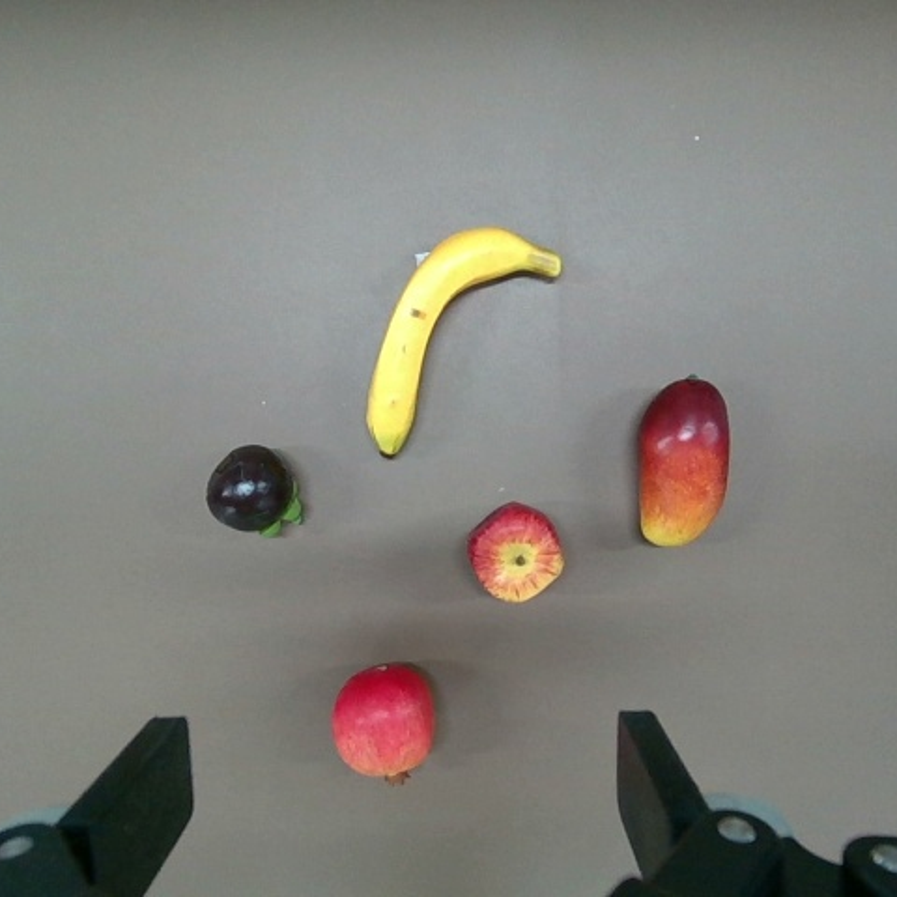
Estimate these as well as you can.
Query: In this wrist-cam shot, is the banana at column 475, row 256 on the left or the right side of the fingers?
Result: It's right for the banana at column 475, row 256.
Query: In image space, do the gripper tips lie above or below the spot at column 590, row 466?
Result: The gripper tips appear below the spot at column 590, row 466 in the shot.
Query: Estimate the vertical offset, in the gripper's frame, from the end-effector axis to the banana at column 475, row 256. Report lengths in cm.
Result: The gripper's vertical error to the banana at column 475, row 256, expressed in its own frame, is 17.1 cm up.
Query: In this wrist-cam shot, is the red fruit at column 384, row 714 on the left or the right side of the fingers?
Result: It's left for the red fruit at column 384, row 714.
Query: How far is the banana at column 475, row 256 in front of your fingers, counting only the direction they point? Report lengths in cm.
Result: Roughly 35.6 cm.
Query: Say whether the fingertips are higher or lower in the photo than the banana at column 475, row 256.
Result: The fingertips are lower in the photo.
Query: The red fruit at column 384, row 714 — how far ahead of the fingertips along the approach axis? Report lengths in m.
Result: 0.333 m along the approach axis.
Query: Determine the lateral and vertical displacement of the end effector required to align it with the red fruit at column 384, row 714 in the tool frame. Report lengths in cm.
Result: The gripper should go 4.0 cm to the left and 14.9 cm down.
